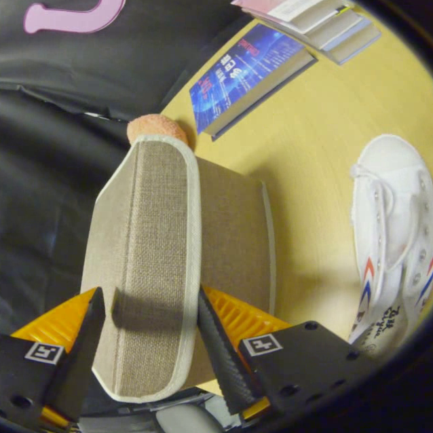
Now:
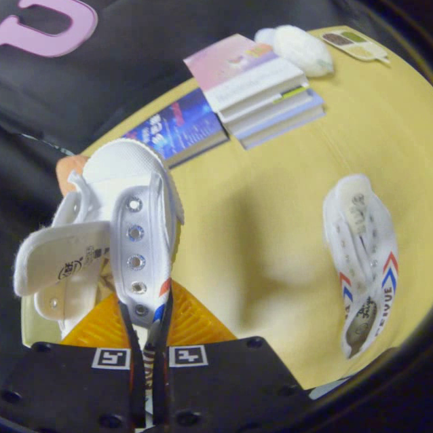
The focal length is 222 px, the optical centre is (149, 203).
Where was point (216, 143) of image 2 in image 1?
[306, 64]
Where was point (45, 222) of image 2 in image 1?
hidden
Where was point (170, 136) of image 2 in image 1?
[248, 66]
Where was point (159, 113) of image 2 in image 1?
[227, 54]
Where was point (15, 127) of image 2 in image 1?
[77, 107]
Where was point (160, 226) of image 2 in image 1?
moved
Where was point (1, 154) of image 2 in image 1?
[67, 135]
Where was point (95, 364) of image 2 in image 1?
on the gripper
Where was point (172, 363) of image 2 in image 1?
on the gripper
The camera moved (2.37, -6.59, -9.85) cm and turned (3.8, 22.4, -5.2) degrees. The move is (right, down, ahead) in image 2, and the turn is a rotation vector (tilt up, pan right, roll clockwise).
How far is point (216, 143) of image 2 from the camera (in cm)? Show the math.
In image 1: (306, 64)
Lens distortion: too large to triangulate
Depth by eye: about 37.7 cm
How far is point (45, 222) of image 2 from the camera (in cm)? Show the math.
In image 1: hidden, so can't triangulate
Depth by eye: about 80.5 cm
